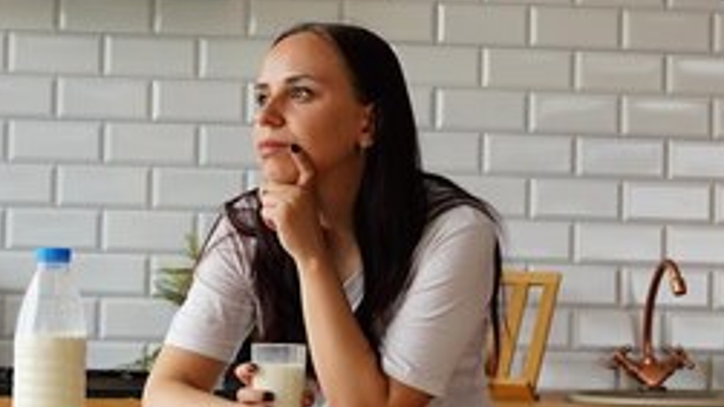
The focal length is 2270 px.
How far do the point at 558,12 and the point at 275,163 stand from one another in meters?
2.30

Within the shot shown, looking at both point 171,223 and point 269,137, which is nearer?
point 269,137

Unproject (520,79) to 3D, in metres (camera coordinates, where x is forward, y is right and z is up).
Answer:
(5.17, 0.36, 0.28)

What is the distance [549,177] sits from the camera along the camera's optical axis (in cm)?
517

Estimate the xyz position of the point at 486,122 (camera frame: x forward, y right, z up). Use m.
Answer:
(5.16, 0.28, 0.18)

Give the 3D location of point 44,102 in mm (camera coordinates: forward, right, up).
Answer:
(5019, -706, 224)

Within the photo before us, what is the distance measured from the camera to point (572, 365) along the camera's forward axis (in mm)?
5129

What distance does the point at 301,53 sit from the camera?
310 centimetres

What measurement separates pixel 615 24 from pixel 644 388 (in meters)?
0.83

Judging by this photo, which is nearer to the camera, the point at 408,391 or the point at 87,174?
the point at 408,391

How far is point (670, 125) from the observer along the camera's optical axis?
5213 mm

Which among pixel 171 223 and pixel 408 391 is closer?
pixel 408 391

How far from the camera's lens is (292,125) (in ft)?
10.0

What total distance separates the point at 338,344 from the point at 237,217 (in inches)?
12.9

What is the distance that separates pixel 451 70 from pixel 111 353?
39.3 inches

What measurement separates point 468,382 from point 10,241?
2105mm

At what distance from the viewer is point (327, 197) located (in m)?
3.13

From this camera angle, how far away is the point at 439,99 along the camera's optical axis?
5144mm

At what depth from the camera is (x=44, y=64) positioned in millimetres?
5017

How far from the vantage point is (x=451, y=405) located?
3.11m

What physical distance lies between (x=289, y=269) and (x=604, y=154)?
2184 millimetres
